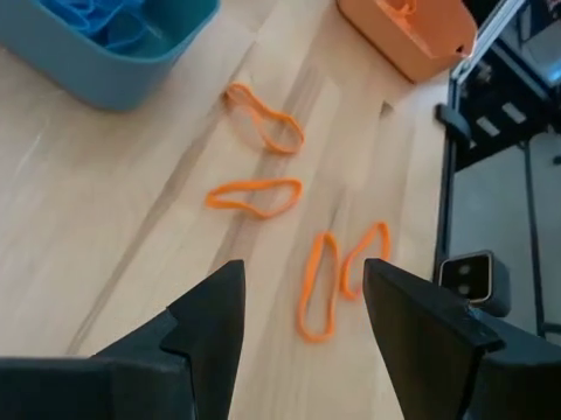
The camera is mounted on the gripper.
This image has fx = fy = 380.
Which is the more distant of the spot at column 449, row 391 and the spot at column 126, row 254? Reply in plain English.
When the spot at column 449, row 391 and the spot at column 126, row 254 are compared by camera distance, the farther is the spot at column 126, row 254.

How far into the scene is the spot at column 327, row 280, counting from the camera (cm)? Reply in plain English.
The range from the camera to the spot at column 327, row 280 is 27 cm.

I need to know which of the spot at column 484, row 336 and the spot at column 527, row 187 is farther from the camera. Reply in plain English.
Between the spot at column 484, row 336 and the spot at column 527, row 187, the greater distance from the camera belongs to the spot at column 527, row 187.

